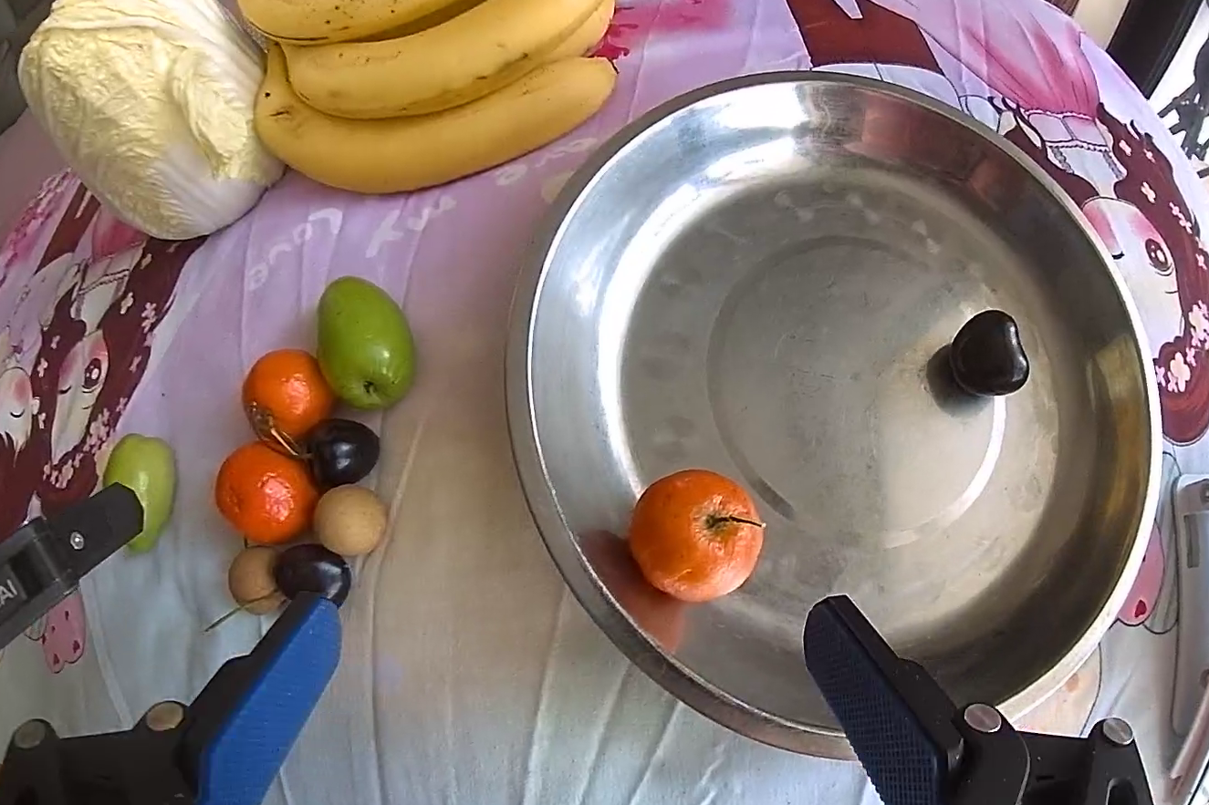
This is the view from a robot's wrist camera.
An arrow in the image starts at the pale cabbage and ends at the tangerine at pixel (694, 532). Ignoring vertical movement, which way does it point, right or left? Return JSON. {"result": "right"}
Suppose the pale cabbage stays put and the tangerine at pixel (694, 532) gets nudged away from it. Seen from the camera, does the tangerine at pixel (694, 532) slide right or left? Return JSON. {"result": "right"}
Scanning this photo from top to bottom, which of the dark plum or the tangerine at pixel (694, 532) do you reach last? Return JSON. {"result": "the tangerine"}
Someone directly in front of the camera, looking back at it, wants to face the dark plum. Should they turn right or left? Return JSON. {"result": "left"}
